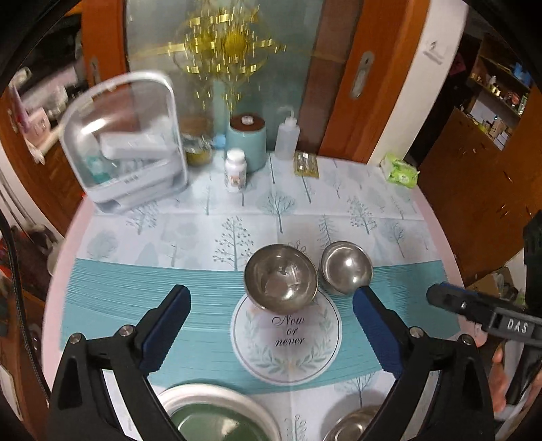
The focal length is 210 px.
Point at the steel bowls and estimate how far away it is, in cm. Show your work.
Position in the image: (281, 279)
Endpoints: (249, 260), (314, 297)
Apparent span = √((314 − 249)² + (297 − 260)²) = 75 px
Physical span ≈ 12.0 cm
Depth = focal length × physical span ÷ apparent span = 210 × 12.0 ÷ 75 = 33.6 cm
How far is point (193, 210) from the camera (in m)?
0.453
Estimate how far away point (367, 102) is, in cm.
48.4
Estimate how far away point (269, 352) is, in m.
0.310
